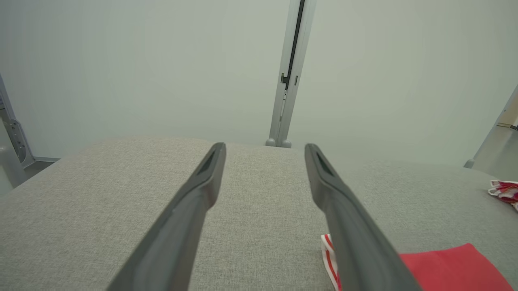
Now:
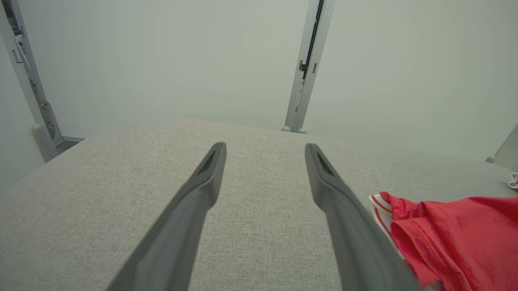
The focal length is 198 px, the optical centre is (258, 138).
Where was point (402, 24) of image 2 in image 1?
[378, 35]
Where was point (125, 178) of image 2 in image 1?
[89, 211]
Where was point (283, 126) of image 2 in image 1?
[267, 138]
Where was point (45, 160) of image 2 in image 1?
[13, 183]
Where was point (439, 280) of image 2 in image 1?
out of view
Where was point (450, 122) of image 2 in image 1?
[428, 128]
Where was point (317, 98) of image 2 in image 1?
[300, 109]
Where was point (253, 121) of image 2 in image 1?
[236, 133]
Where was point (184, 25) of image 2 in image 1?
[161, 39]
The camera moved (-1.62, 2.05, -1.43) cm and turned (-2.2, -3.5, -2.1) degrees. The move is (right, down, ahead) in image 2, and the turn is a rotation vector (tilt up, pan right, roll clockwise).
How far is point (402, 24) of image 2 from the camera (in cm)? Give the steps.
Same point in image 1: (378, 35)
Lens distortion: small
Corrected for the turn = (378, 35) rotated by (2.2, 3.5, 2.1) degrees = (402, 26)
Shift in y = 26 - 24 = 2 px, too small to triangulate
Depth by eye ≈ 64.5 cm
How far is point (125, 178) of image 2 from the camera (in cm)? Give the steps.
Same point in image 1: (89, 211)
Lens distortion: too large to triangulate
Depth by eye ≈ 27.8 cm
